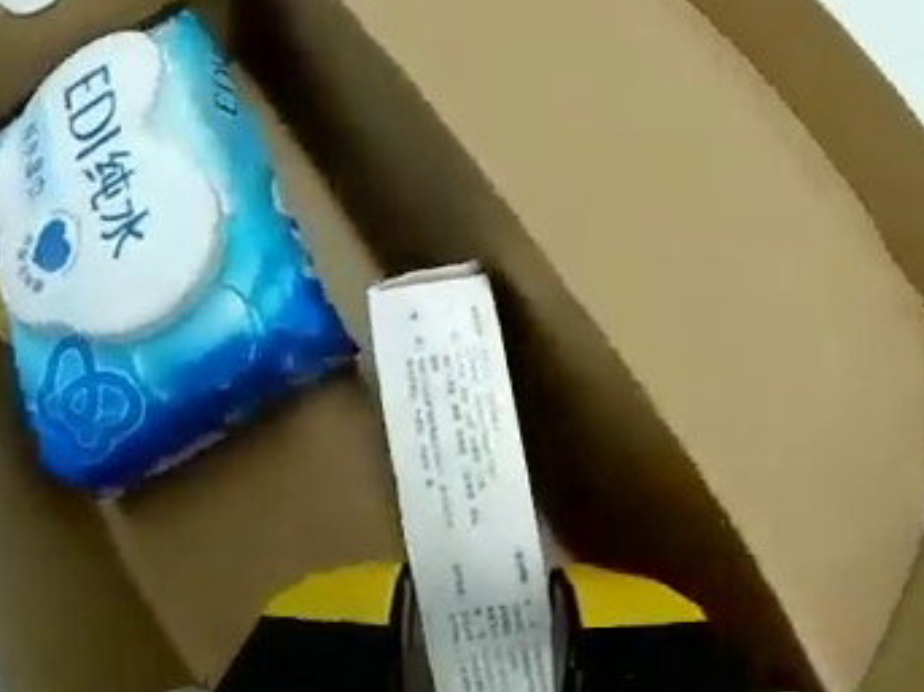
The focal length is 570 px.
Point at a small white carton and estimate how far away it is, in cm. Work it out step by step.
Location: (470, 521)
Edges: (402, 537), (537, 512)
Apparent size = √((537 - 402)² + (537 - 512)²) = 137 px
Actual size ≈ 2.9 cm
Distance from the camera = focal length · actual size / apparent size = 570 · 2.9 / 137 = 12.1 cm
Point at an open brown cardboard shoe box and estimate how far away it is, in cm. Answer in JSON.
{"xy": [693, 170], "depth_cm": 13.1}
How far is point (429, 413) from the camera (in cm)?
11.9
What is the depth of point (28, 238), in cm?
12.7
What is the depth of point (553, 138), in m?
0.116
